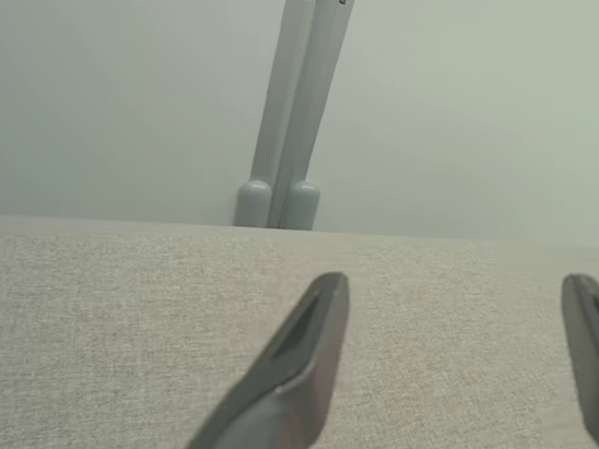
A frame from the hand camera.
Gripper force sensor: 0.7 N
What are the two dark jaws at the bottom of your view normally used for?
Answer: Gripping and holding objects
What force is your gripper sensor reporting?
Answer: 0.7 N
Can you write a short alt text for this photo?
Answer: Two gripper fingers in front of a beige textured surface, with pale panels and two upright grey strips behind it.
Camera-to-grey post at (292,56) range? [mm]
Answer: 586mm
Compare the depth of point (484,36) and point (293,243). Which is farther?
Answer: point (484,36)
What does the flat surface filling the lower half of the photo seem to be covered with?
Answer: Woven fabric
